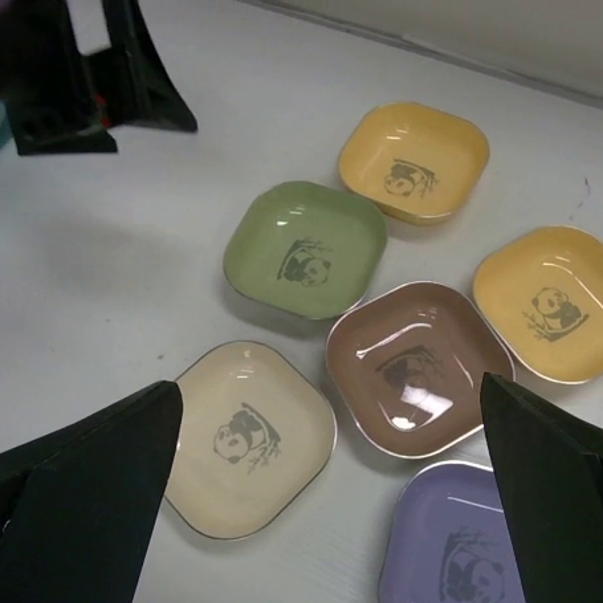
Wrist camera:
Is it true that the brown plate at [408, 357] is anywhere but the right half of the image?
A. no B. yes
A
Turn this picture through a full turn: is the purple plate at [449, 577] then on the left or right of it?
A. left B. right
B
